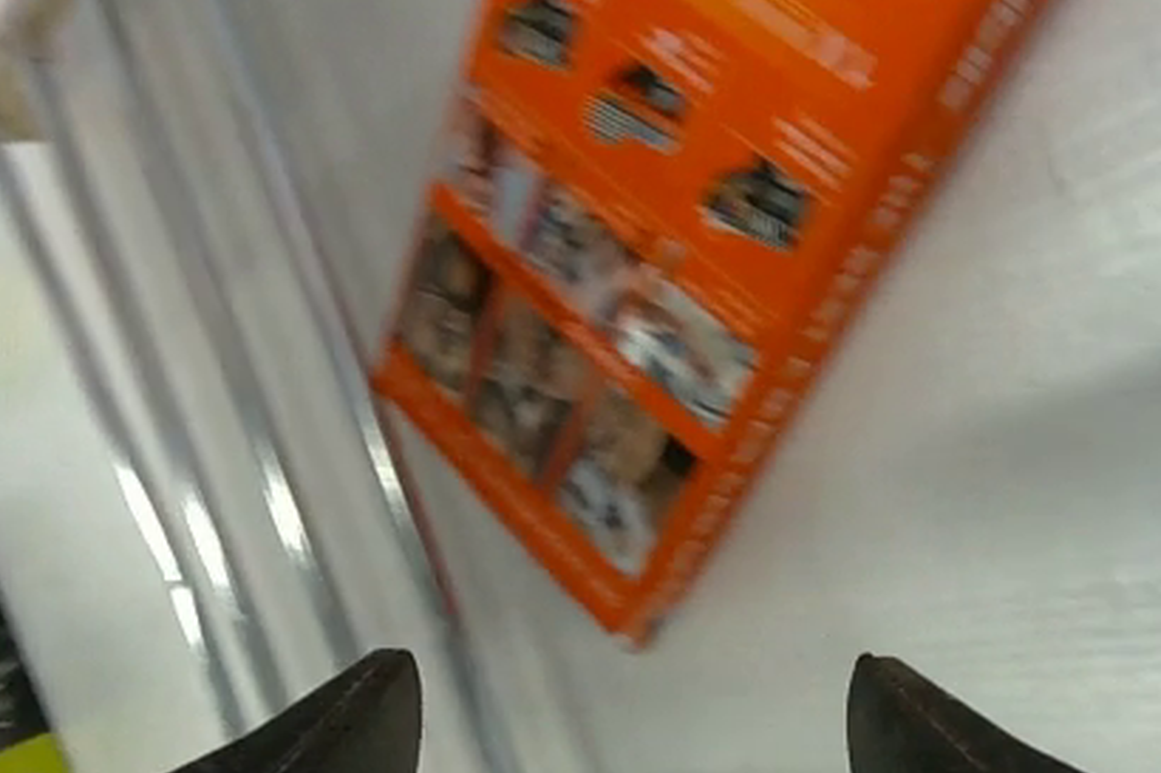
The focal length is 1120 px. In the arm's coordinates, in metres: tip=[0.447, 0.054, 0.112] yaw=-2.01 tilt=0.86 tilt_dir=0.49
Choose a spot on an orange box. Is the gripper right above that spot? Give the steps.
Orange box: pixel (743, 43)
Going straight down, the gripper lands at: (968, 471)
Error right in the image ≈ -0.040 m
Error up in the image ≈ 0.077 m
Image right, in the arm's axes = (cos(yaw), sin(yaw)) = (cos(-2.01), sin(-2.01)) = (-0.425, -0.905)
Image up, in the arm's axes = (-sin(yaw), cos(yaw)) = (0.905, -0.425)
Move = error right * image right + error up * image up = -0.040 * (-0.425, -0.905) + 0.077 * (0.905, -0.425) = (0.087, 0.003) m
New position = tip + move = (0.447, 0.054) + (0.087, 0.003) = (0.534, 0.057) m
Distance to move = sqrt(0.087^2 + 0.003^2) = 0.087 m
Lined up (within 0.02 m)? 0.087 >= 0.02, so no
